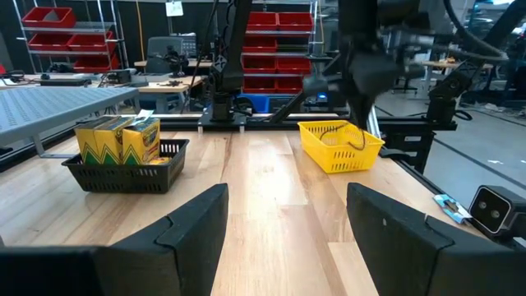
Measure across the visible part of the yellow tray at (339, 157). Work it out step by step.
Physical size ≈ 14.9 cm
Opposite edges: (304, 148), (382, 144)
Apparent size = sqrt((382 - 304)^2 + (148 - 144)^2) = 78 px
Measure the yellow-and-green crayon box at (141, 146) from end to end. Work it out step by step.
Physical size ≈ 6.1 cm
Opposite edges: (141, 122), (141, 164)
Apparent size = 164 - 122 = 42 px
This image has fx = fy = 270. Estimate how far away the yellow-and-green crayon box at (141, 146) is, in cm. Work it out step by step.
Distance from the camera = focal length * physical size / apparent size = 270 * 6.1 / 42 = 39.2 cm
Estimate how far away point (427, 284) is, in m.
0.062
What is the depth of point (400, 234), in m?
0.071
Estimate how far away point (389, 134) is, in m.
0.714
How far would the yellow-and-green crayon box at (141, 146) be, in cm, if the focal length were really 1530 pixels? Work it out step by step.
Distance from the camera = focal length * physical size / apparent size = 1530 * 6.1 / 42 = 222.2 cm
